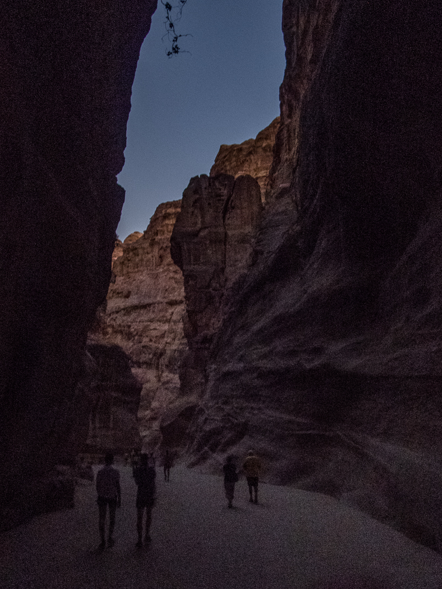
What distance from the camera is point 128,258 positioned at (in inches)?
2400

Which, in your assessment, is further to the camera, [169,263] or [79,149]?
[169,263]

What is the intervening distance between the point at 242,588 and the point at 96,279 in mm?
7463

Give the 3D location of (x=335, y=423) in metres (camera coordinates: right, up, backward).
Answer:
(3.01, -3.39, -10.33)

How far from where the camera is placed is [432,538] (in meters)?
5.56

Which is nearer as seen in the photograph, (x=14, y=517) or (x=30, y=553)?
(x=30, y=553)

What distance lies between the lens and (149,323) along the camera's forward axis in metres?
51.9

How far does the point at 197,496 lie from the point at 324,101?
11017 millimetres

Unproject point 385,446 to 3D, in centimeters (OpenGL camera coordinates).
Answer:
(322, -297, -770)

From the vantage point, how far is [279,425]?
1226 centimetres

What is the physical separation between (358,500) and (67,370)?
6966 millimetres

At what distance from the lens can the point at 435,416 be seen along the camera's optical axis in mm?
6694

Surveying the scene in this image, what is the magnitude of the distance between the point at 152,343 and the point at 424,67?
45.8m

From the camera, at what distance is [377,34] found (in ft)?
22.3

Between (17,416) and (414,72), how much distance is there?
9.78 metres

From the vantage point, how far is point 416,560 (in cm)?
510

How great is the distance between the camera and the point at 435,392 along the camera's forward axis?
22.4 ft

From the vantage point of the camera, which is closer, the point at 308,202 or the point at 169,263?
the point at 308,202

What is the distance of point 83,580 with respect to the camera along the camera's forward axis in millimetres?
4683

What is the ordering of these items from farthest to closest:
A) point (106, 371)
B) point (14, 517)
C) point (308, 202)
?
point (106, 371)
point (308, 202)
point (14, 517)

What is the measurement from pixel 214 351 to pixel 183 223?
12.8 metres

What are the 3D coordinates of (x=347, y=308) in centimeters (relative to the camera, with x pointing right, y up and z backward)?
(358, -40, -1099)

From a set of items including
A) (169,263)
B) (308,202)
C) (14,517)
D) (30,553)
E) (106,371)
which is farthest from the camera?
(169,263)
